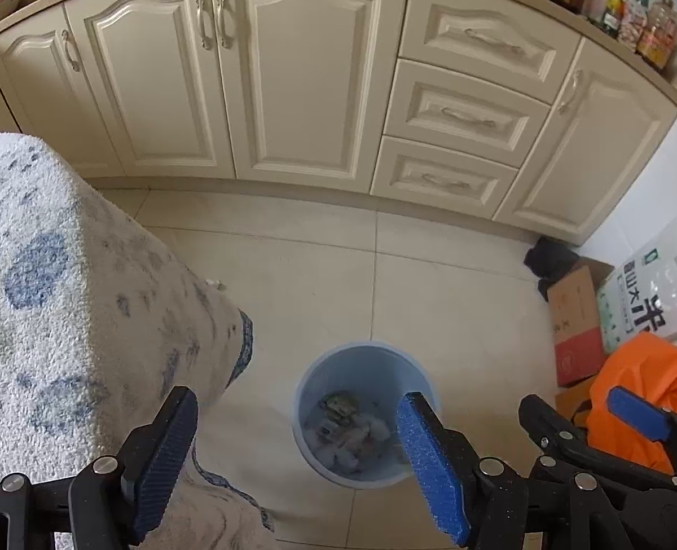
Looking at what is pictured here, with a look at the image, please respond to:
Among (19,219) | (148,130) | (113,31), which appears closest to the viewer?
(19,219)

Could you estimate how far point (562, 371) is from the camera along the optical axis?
2.762 feet

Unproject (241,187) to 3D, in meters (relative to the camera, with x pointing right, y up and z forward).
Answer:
(-0.296, 0.277, 1.041)

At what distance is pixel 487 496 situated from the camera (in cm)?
6.2

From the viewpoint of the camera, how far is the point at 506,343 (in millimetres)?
902

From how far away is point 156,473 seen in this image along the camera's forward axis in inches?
2.57

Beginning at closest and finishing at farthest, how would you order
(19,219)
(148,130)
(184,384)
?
(19,219) < (184,384) < (148,130)

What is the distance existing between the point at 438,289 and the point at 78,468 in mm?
965

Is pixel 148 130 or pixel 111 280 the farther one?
pixel 148 130

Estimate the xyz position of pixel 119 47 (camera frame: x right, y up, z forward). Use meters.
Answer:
(-0.506, 0.583, 0.597)

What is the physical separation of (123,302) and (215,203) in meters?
0.988

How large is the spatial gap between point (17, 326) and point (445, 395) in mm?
857

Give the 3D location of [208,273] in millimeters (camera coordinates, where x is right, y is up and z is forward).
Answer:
(-351, 6, 904)

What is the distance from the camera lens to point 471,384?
825 mm

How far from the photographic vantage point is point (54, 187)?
130mm

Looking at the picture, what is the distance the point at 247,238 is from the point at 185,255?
0.184 meters

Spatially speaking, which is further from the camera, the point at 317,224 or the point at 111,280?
the point at 317,224

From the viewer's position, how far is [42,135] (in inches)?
30.91

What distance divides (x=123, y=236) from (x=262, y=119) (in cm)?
76.9

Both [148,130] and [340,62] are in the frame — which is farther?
[148,130]

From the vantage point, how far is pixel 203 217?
1007 millimetres

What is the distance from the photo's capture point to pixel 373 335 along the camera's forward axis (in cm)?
86.4

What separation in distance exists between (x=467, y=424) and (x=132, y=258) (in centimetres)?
83.3
